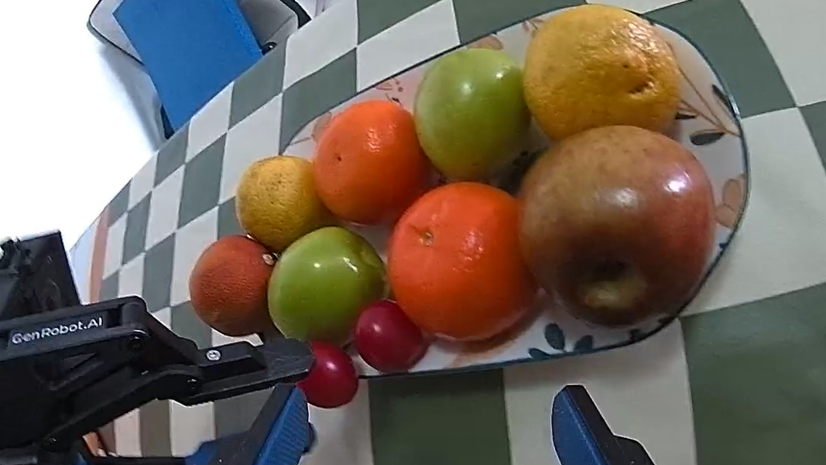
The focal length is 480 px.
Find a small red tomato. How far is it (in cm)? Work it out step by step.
Location: (390, 339)
Opposite edges: (361, 312), (413, 365)
Size in pixels = sqrt((413 - 361)**2 + (365 - 312)**2) = 74 px
Physical size ~ 3.0 cm
Depth = focal length * physical size / size in pixels = 480 * 3.0 / 74 = 19.5 cm
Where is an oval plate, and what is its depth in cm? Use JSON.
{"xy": [708, 126], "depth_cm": 15.2}
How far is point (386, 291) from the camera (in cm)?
21.3
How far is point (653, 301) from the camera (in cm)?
12.2
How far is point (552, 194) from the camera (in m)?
0.13
